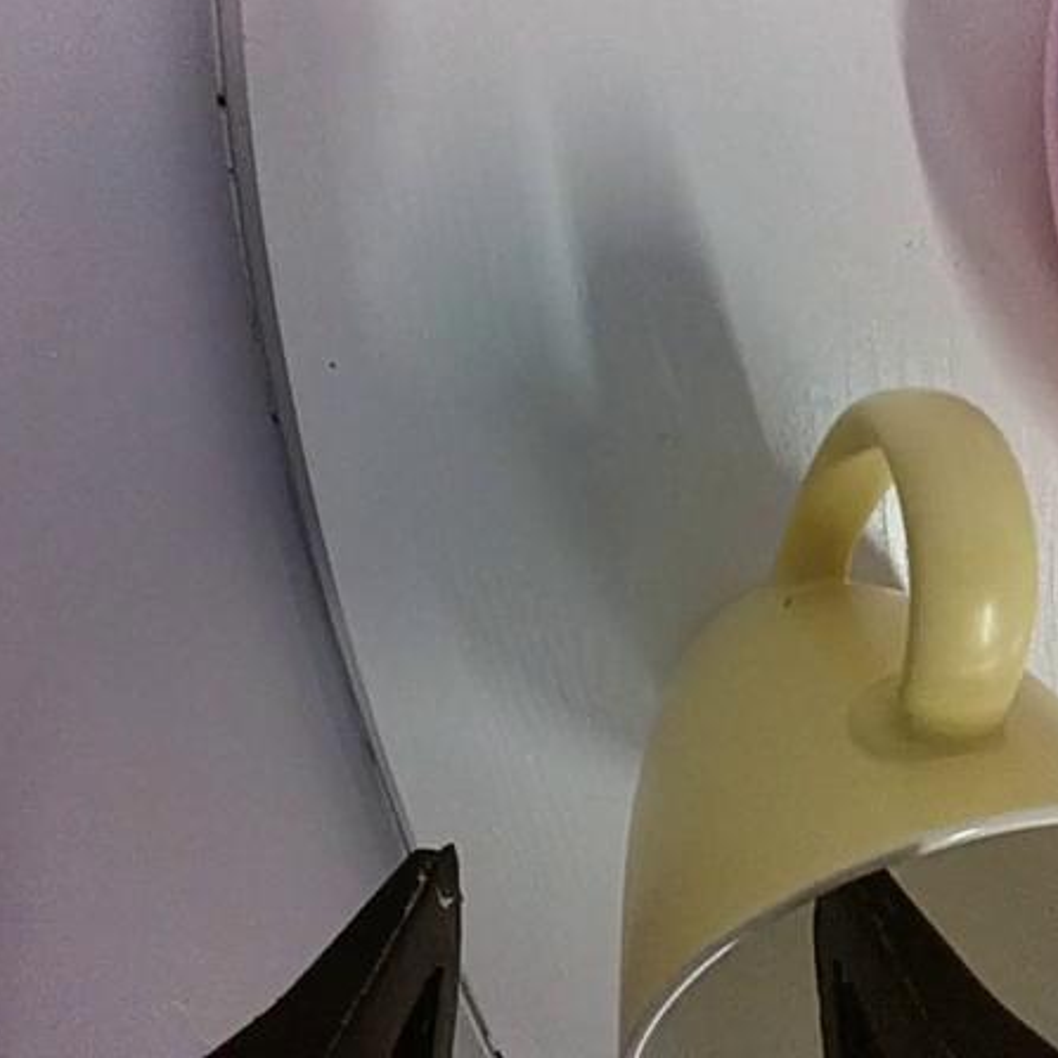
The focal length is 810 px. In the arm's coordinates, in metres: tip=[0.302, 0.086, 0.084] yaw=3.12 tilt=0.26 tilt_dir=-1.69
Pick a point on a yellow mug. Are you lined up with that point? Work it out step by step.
Yellow mug: pixel (855, 727)
Where the gripper would land: (639, 893)
Offset right in the picture ≈ 0.025 m
Offset up in the picture ≈ 0.024 m
Picture right, in the arm's axes = (cos(yaw), sin(yaw)) = (cos(3.12), sin(3.12)) = (-1.000, 0.022)
Picture up, in the arm's axes = (-sin(yaw), cos(yaw)) = (-0.022, -1.000)
Move = offset right × picture right + offset up × picture up = 0.025 × (-1.000, 0.022) + 0.024 × (-0.022, -1.000) = (-0.026, -0.023) m
Target = tip + move = (0.302, 0.086) + (-0.026, -0.023) = (0.276, 0.063) m
Distance to move = √((-0.026)² + (-0.023)²) = 0.035 m
Lined up (within 0.02 m)? 0.035 ≥ 0.02, so no
